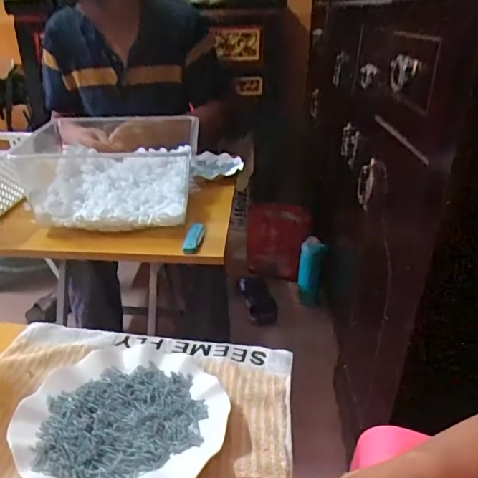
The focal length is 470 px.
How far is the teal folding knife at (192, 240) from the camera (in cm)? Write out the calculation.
Edges: (200, 222), (187, 254)
Actual size across the line of sight: about 5.6 cm
Apparent size = sqrt((200 - 187)^2 + (254 - 222)^2) = 35 px
Distance from the camera = focal length * actual size / apparent size = 470 * 5.6 / 35 = 75.2 cm
